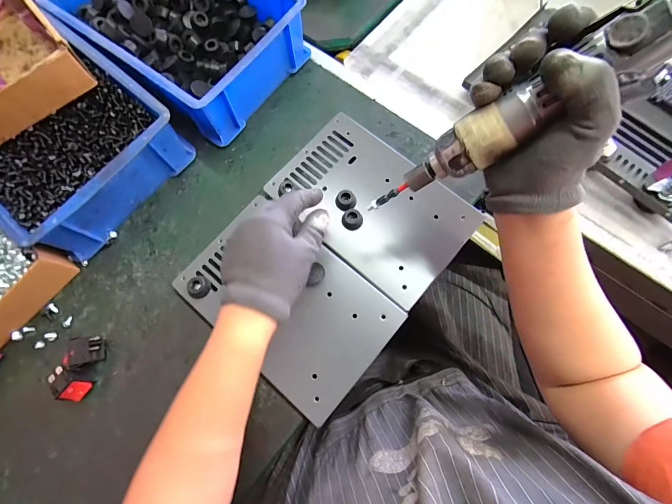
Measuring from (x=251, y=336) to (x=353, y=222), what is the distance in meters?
0.18

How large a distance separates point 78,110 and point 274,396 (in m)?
0.40

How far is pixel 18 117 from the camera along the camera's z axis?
0.36 m

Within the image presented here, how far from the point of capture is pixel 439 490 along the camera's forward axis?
24.7 centimetres

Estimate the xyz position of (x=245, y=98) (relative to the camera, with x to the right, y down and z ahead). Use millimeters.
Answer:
(-116, -198, 439)

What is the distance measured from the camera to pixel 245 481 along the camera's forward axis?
1.161 feet

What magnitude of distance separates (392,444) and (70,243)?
0.43m

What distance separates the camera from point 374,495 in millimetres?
290

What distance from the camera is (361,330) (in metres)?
0.37

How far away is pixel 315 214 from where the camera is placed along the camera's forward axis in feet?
1.08

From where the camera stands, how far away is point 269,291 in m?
0.28

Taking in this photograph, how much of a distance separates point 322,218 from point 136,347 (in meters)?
0.26

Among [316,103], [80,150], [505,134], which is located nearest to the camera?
[505,134]

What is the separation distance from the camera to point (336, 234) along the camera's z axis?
16.44 inches

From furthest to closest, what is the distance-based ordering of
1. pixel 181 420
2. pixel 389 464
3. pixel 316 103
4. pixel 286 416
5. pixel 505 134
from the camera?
pixel 316 103
pixel 286 416
pixel 389 464
pixel 181 420
pixel 505 134

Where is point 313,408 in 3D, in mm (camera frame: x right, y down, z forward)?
(-24, 162, 351)

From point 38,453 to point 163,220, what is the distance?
0.28m

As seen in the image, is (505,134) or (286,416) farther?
(286,416)

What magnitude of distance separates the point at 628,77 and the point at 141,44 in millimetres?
517

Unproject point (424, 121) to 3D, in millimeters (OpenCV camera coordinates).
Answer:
(118, -174, 457)

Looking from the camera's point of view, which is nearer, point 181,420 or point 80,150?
point 181,420

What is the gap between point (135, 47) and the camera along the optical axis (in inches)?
17.11

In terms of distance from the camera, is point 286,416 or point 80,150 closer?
point 286,416
